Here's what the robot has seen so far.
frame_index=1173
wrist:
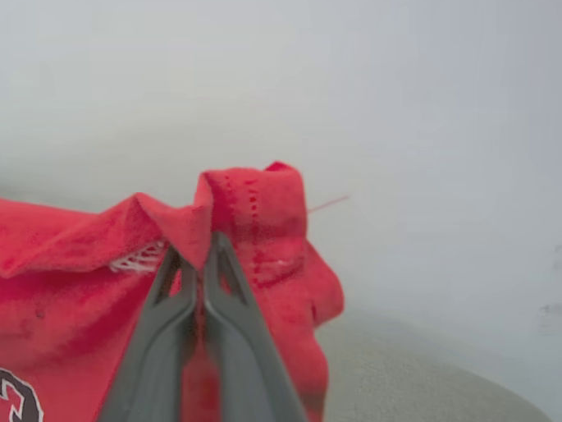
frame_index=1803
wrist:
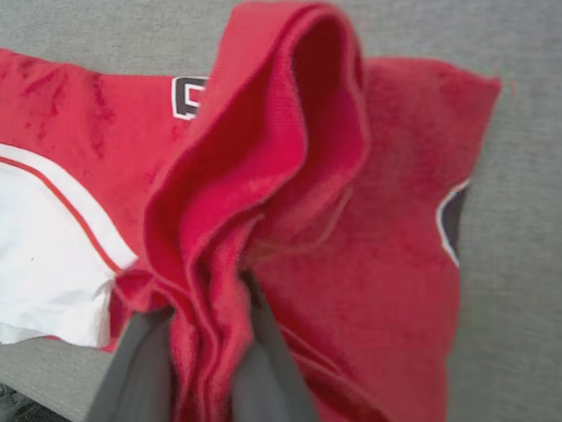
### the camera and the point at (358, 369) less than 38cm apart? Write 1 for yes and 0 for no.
1

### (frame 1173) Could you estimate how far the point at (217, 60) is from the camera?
I'd estimate 55.4cm.

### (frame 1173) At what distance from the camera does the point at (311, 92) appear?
About 55.2cm.

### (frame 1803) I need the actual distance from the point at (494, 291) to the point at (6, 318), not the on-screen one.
Somewhere around 24.8cm.

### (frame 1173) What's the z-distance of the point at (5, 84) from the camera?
It's 65.4cm away.

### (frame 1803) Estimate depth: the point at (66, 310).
20.0cm or so.

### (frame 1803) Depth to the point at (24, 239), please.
Roughly 21.2cm from the viewpoint.

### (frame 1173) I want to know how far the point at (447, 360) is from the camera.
The point at (447, 360) sits about 73.1cm away.

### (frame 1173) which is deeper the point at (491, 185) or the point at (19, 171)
The point at (19, 171).

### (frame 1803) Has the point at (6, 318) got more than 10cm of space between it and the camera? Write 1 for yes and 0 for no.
1

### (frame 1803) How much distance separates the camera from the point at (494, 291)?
It's about 17.3cm away.

